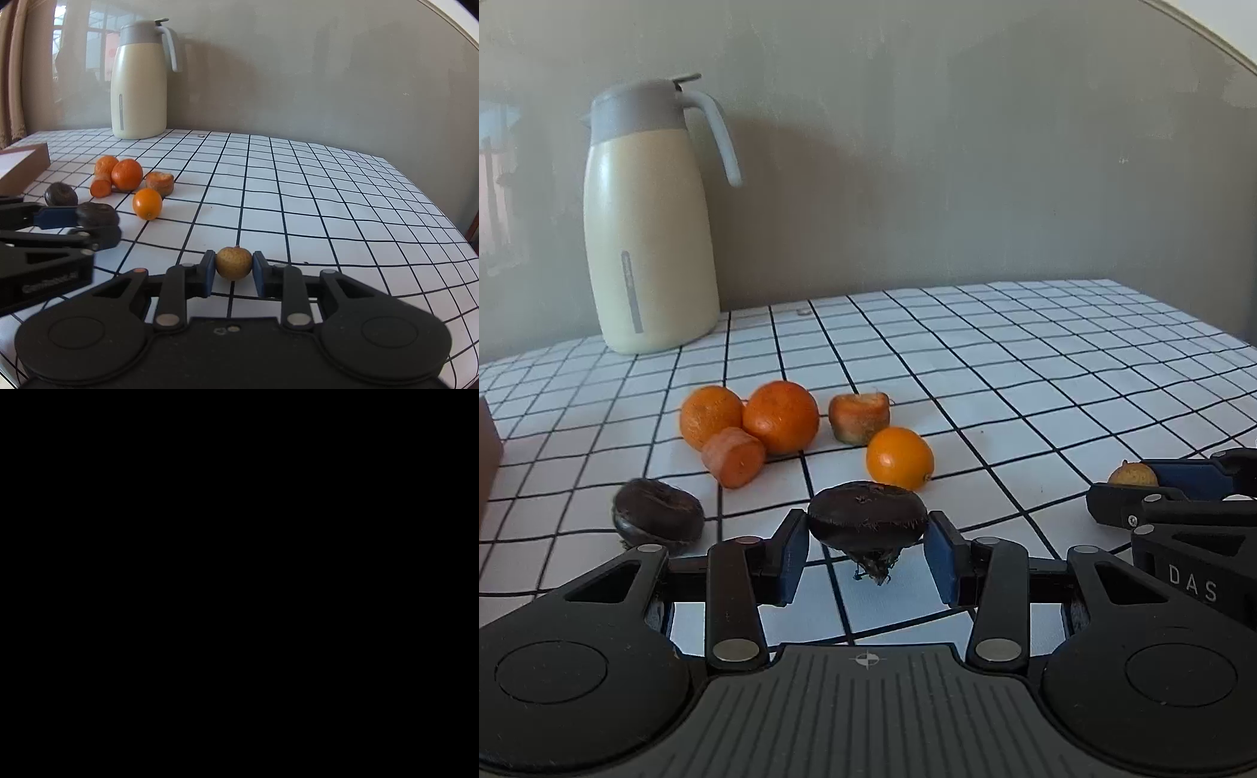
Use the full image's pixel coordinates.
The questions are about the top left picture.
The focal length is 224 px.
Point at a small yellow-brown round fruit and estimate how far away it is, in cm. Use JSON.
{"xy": [233, 262], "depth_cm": 13.3}
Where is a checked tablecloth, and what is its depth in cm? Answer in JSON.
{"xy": [329, 194], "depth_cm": 30.6}
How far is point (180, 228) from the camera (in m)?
0.22
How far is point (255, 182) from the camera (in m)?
0.32
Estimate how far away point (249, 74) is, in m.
0.47
